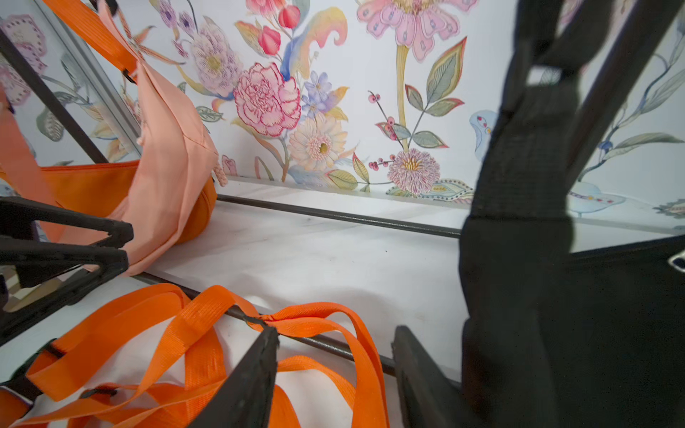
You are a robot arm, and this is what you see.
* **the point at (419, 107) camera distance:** 14.9 inches.
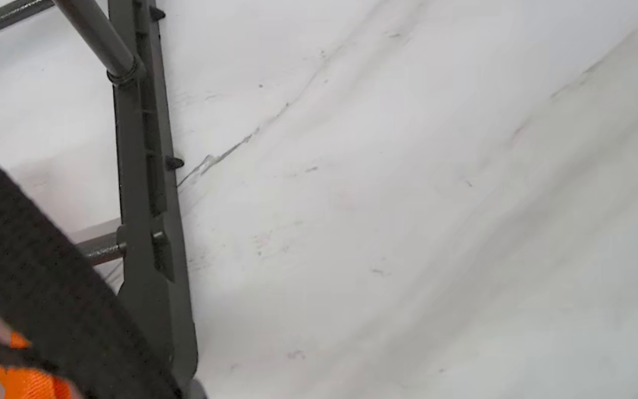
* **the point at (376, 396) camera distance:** 8.5 inches.
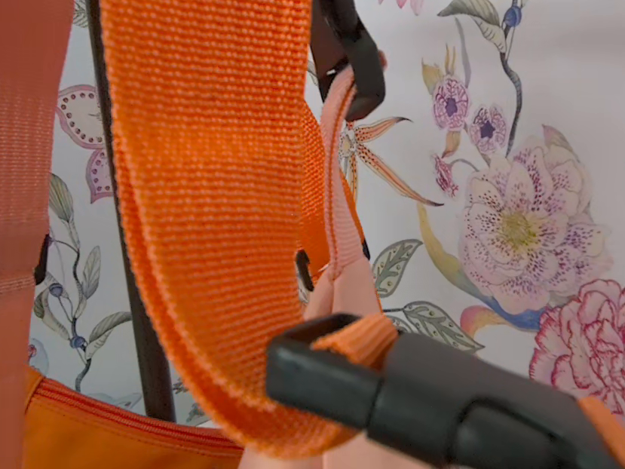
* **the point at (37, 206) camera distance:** 9.0 inches.
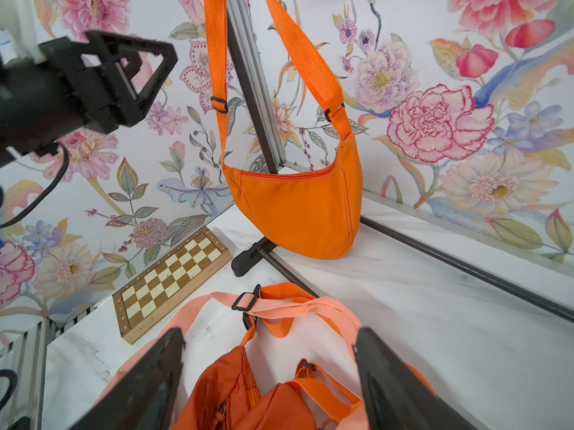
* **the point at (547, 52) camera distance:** 11.7 inches.
